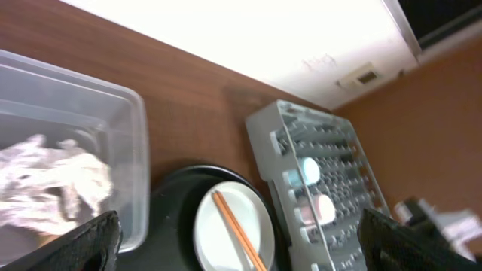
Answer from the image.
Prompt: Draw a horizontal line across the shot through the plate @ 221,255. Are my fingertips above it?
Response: yes

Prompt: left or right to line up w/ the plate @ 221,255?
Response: left

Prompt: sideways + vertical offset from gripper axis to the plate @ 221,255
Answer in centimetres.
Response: 3.3 centimeters to the left / 29.3 centimeters down

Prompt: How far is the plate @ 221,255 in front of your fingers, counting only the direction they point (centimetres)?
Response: 21.2 centimeters

